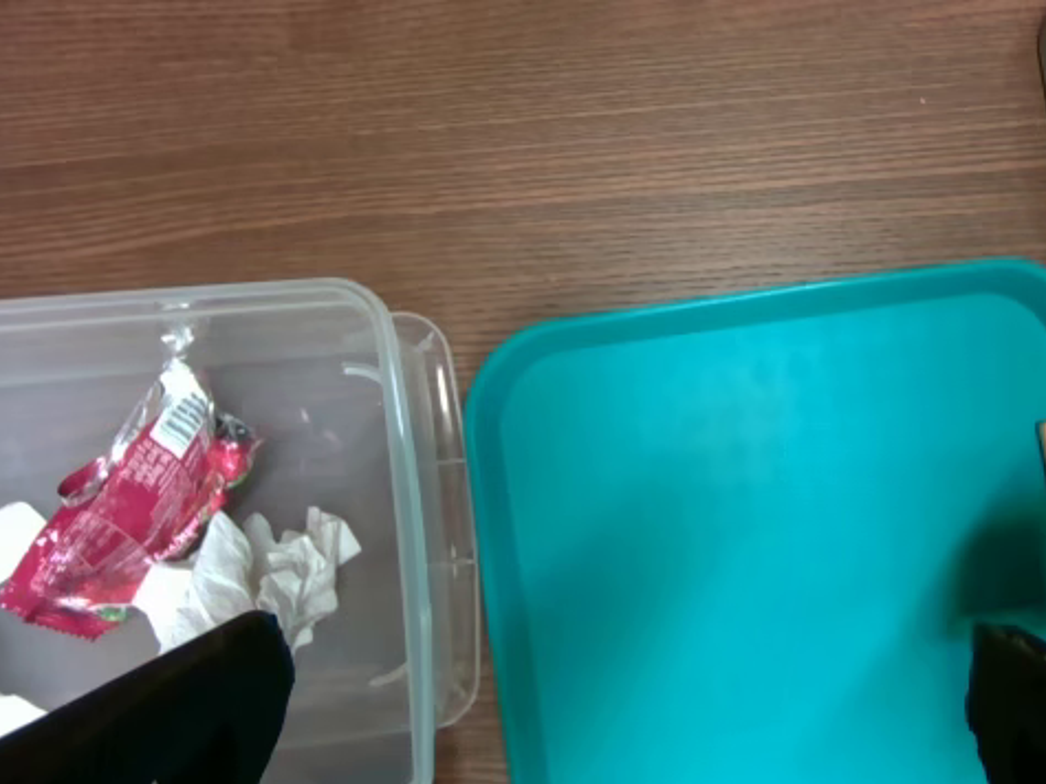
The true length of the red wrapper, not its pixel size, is 0.119 meters.
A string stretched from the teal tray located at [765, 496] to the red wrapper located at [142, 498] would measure 0.272 meters.
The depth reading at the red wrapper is 0.297 meters.
